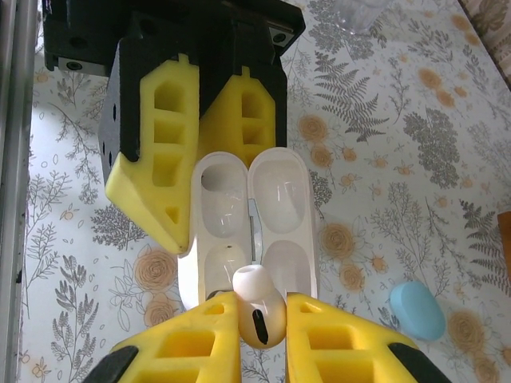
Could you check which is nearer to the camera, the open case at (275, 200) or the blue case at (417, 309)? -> the open case
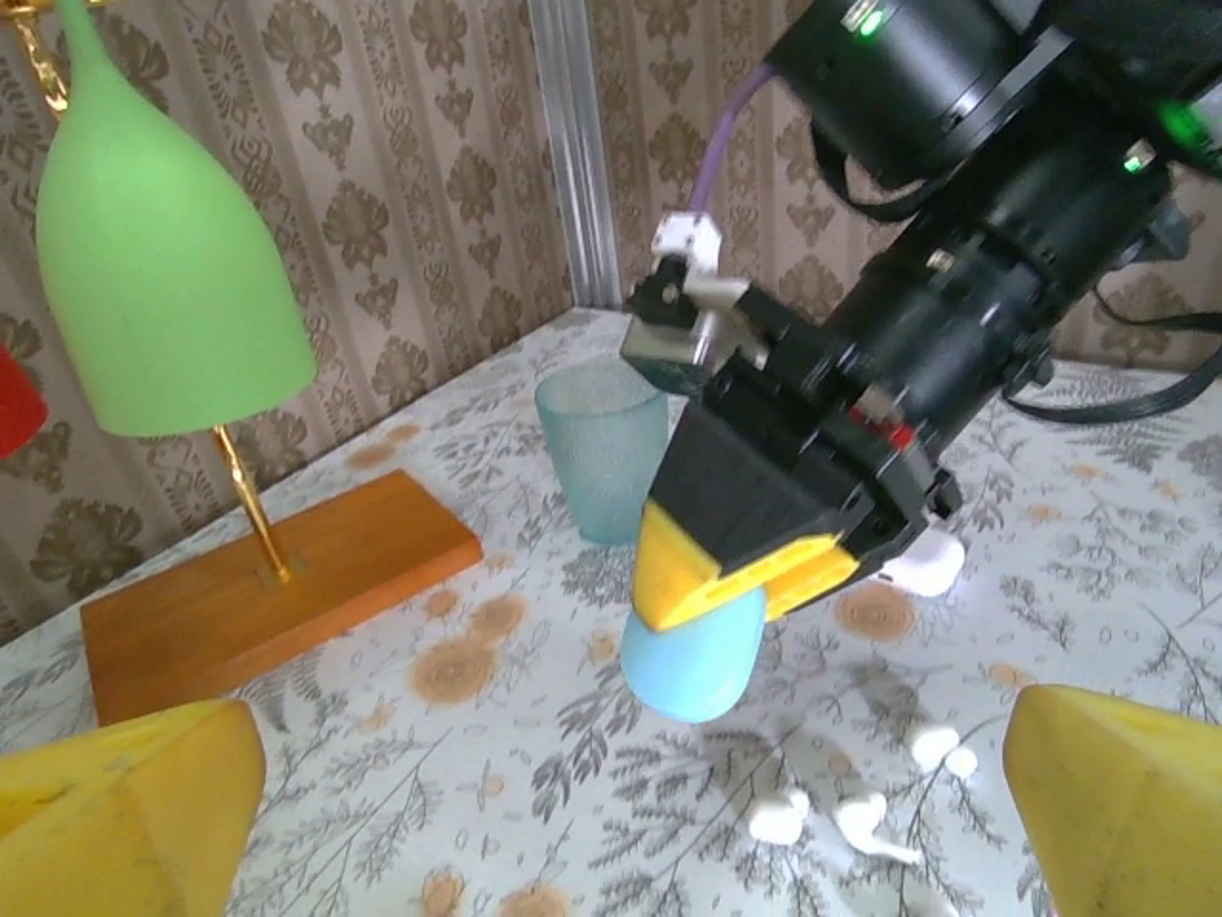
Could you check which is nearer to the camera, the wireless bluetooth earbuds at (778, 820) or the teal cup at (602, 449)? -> the wireless bluetooth earbuds
